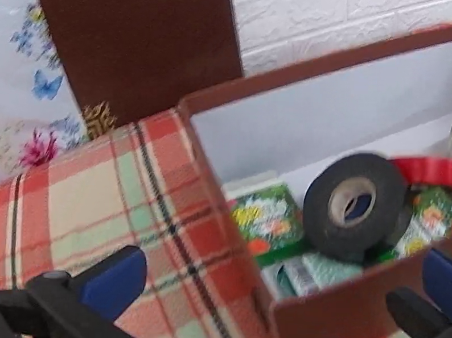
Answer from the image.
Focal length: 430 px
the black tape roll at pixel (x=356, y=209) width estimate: 74 mm
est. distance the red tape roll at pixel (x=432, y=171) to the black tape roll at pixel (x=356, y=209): 58 mm
